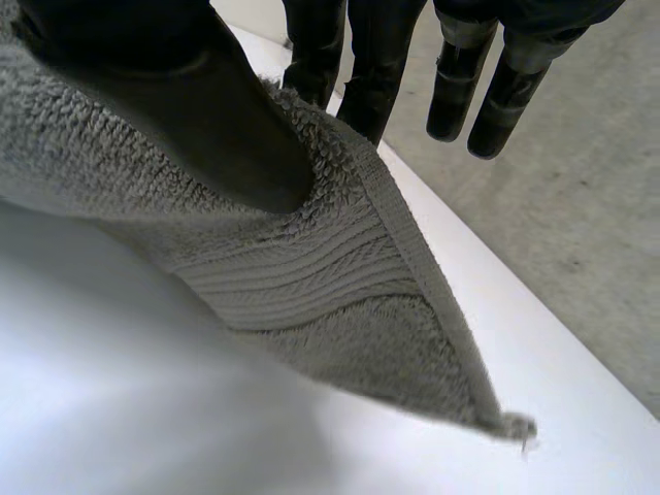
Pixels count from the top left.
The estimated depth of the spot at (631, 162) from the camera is 55.1 cm.
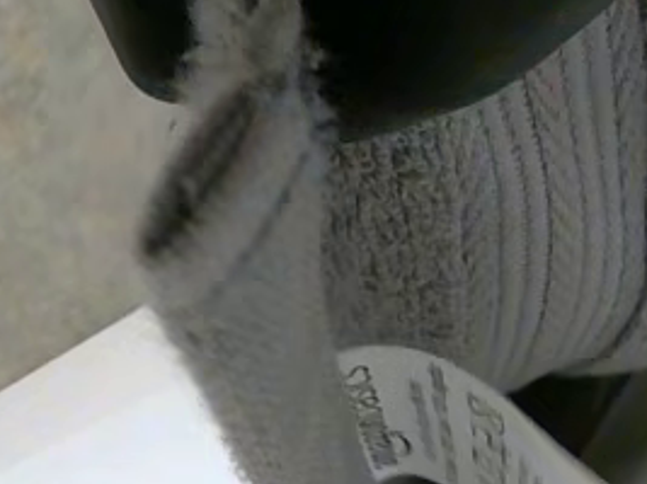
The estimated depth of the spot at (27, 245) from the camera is 63.0 cm.
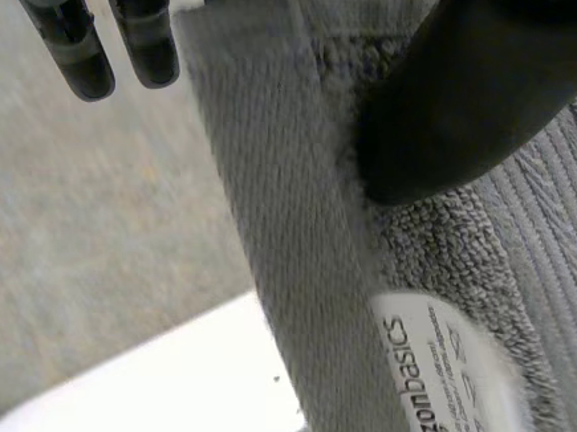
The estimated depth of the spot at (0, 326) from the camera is 61.2 cm.
